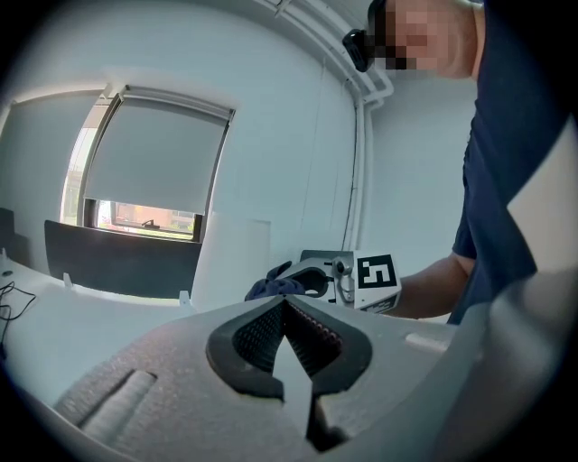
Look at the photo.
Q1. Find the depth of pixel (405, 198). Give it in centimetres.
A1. about 99.2 cm

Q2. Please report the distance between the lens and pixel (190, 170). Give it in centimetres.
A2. about 57.9 cm

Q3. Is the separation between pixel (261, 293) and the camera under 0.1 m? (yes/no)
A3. no

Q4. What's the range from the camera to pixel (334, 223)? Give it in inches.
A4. about 41.6 in

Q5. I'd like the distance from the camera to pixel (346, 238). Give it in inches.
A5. about 45.3 in

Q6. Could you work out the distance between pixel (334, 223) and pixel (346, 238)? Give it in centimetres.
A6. about 21.7 cm

